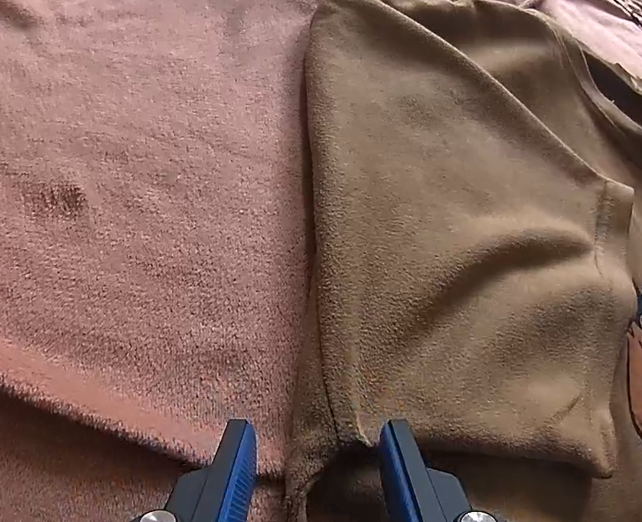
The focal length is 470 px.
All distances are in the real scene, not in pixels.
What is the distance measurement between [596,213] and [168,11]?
23.9cm

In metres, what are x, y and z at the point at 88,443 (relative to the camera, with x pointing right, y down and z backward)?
(-0.060, 0.046, -0.104)

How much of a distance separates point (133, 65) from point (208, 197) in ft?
0.255

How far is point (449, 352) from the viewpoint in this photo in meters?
0.144

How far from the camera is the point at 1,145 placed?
0.458 feet

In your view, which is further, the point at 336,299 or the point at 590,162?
the point at 590,162

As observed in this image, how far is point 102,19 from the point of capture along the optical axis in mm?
188

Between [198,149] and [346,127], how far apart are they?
0.185ft

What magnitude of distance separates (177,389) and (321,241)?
0.210 feet

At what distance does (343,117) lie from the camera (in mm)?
180

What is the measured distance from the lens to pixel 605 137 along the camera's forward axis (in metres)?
0.262

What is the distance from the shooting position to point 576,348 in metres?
0.163

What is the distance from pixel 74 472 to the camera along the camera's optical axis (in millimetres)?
99

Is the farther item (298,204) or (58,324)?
(298,204)

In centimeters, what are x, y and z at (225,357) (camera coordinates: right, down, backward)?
(-2.7, 2.7, -13.0)

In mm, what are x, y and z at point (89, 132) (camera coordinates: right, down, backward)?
(-84, -49, -155)

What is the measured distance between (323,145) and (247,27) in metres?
0.092

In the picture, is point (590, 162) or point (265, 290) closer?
point (265, 290)

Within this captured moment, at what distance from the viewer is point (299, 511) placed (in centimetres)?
10.7

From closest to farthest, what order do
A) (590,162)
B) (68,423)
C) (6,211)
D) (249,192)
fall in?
1. (68,423)
2. (6,211)
3. (249,192)
4. (590,162)

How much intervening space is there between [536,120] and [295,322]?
17.8 centimetres

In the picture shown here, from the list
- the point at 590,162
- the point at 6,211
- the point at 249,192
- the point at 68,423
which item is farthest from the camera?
the point at 590,162

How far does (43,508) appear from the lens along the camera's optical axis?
0.301ft
